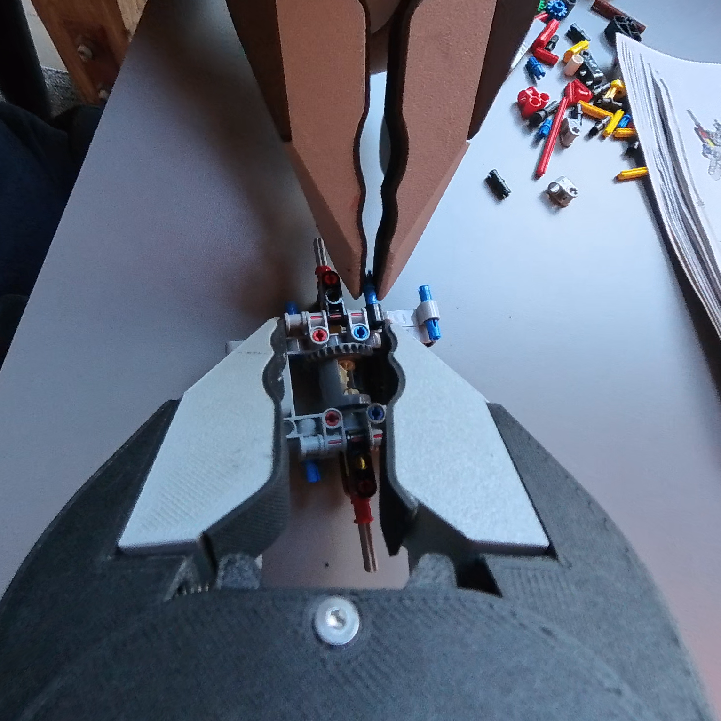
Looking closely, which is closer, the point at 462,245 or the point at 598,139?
the point at 462,245

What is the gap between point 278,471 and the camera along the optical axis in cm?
7.4

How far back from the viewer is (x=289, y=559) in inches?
5.62

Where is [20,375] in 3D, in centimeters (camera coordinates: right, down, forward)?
(-13.4, 0.6, 13.9)

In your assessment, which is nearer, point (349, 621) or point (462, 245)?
point (349, 621)

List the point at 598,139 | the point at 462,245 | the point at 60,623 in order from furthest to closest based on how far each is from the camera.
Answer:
the point at 598,139
the point at 462,245
the point at 60,623

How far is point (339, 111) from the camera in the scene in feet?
0.38

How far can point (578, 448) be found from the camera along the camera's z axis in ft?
0.60

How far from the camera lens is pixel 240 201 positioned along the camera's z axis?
18.0 centimetres

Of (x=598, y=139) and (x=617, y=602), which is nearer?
(x=617, y=602)

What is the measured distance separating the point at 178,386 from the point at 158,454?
0.271 feet

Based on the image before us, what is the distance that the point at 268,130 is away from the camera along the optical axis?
19.5 centimetres

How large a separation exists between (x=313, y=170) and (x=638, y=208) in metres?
0.21

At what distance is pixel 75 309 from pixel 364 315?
120 mm

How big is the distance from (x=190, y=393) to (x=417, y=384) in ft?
0.19

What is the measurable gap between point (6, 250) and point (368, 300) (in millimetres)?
199

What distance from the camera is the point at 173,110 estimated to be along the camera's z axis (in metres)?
0.19

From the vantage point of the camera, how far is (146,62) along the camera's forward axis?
190 millimetres

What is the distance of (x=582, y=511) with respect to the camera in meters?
0.07

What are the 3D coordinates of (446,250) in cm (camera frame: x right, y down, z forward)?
(4.3, -5.6, 19.7)

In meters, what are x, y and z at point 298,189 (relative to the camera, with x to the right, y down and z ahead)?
(-0.032, -0.086, 0.189)

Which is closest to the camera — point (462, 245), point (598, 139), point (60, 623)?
point (60, 623)

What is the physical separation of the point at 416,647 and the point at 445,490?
1.15 inches
